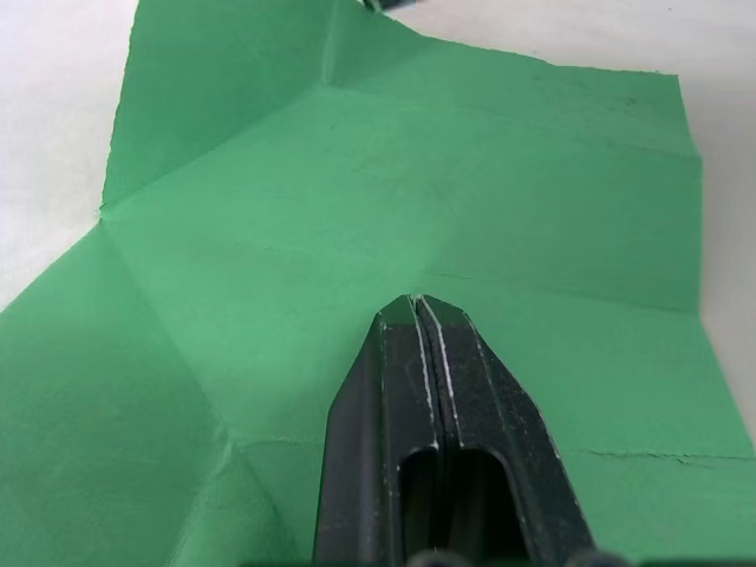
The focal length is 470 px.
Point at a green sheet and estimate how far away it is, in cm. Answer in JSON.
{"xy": [319, 162], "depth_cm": 12.3}
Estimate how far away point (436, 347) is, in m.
0.070
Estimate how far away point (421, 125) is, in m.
0.131
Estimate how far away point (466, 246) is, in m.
0.115
